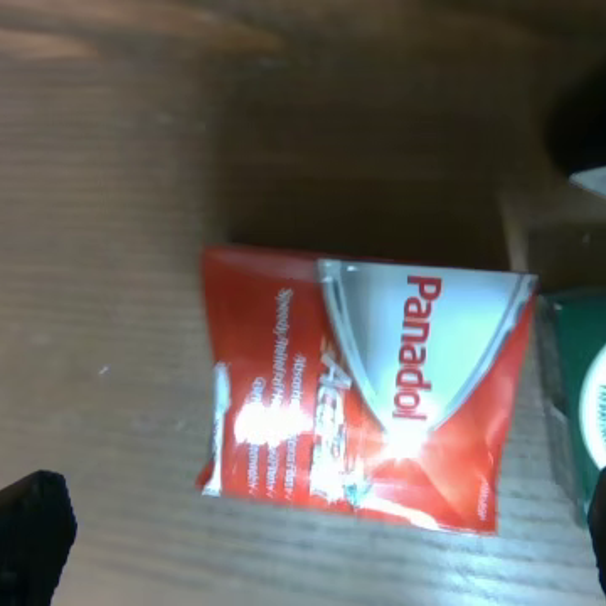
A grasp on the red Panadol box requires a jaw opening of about 3 inches.
